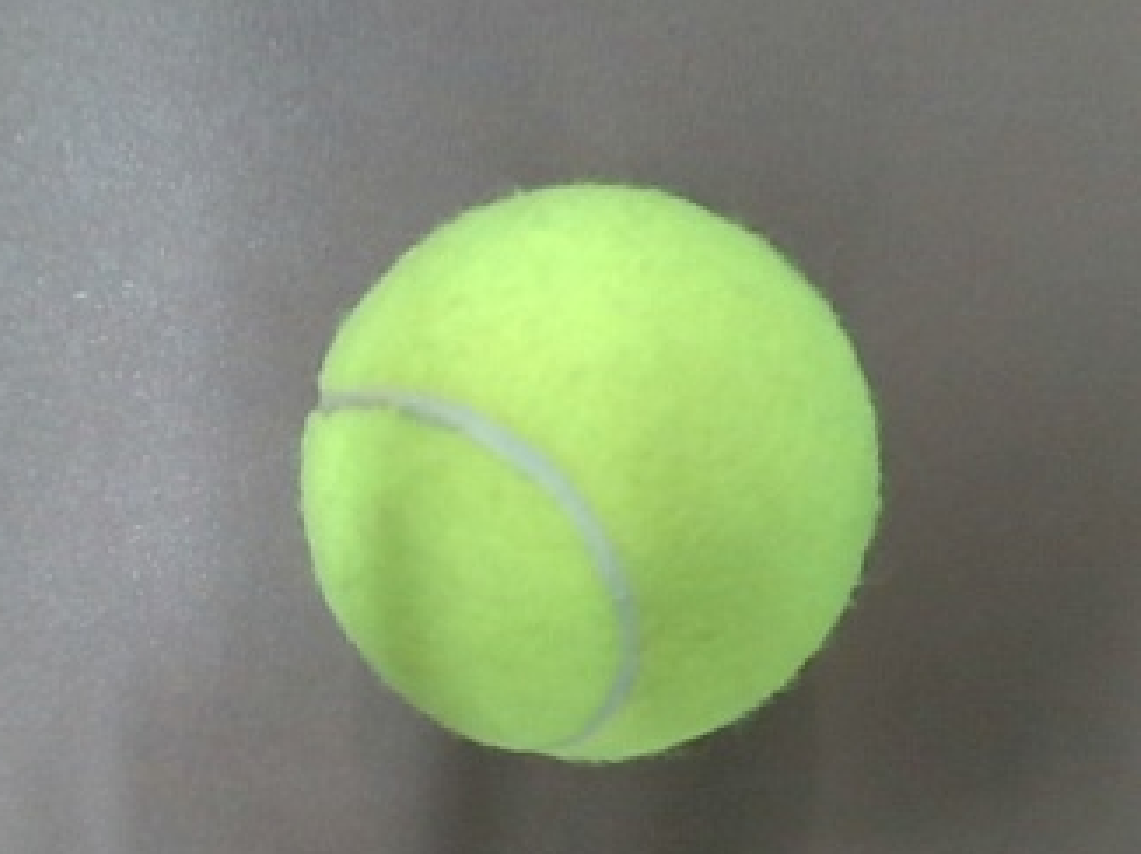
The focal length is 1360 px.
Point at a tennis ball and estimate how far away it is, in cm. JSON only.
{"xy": [593, 470], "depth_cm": 11.9}
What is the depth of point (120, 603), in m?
0.176
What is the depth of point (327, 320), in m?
0.175
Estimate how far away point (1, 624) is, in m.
0.175
